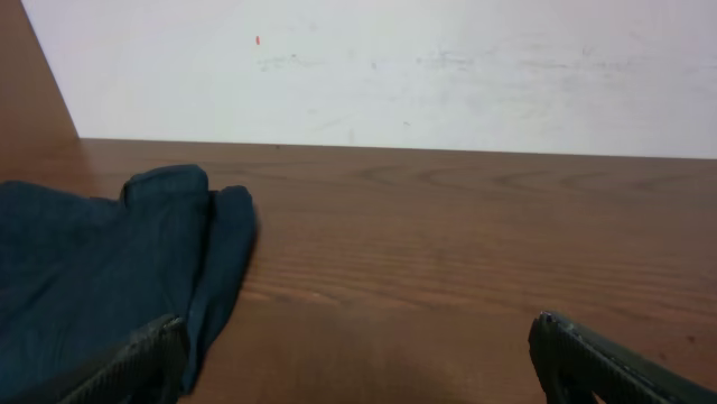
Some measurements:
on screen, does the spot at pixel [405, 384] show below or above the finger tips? In the 2D image, the spot at pixel [405, 384] is below the finger tips.
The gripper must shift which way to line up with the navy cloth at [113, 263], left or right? I'd say left.
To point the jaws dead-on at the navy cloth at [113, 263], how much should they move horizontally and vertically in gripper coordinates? It's 199 millimetres left and 99 millimetres down.
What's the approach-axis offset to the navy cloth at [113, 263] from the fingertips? Close to 168 millimetres.
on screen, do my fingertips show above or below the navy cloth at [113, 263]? In the image, the fingertips are below the navy cloth at [113, 263].
